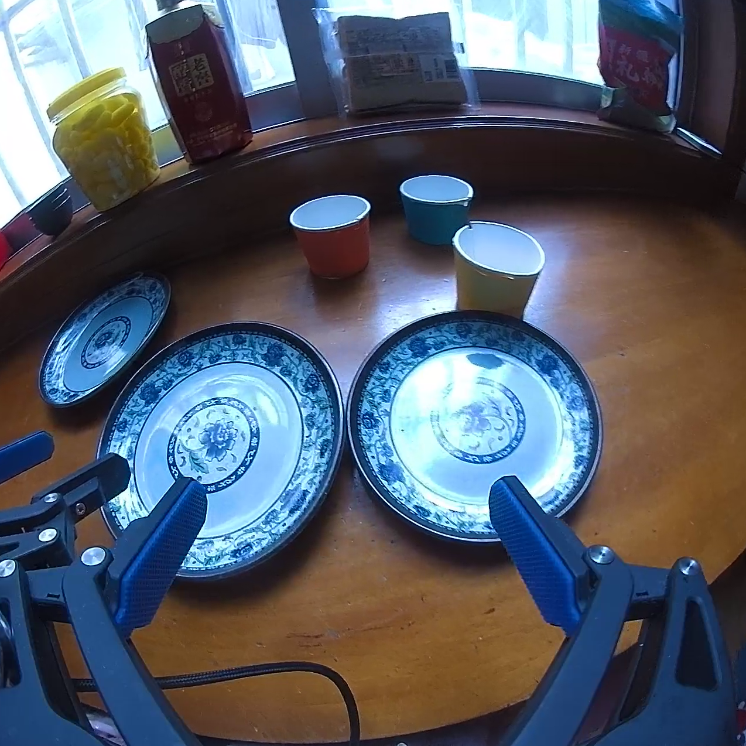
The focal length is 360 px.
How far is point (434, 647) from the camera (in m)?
0.138
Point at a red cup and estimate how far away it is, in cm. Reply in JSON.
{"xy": [333, 234], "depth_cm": 25.9}
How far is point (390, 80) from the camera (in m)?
0.285
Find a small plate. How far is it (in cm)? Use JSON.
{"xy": [102, 337], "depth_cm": 28.8}
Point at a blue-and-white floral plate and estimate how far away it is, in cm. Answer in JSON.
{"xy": [463, 400], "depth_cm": 19.8}
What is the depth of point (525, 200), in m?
0.342
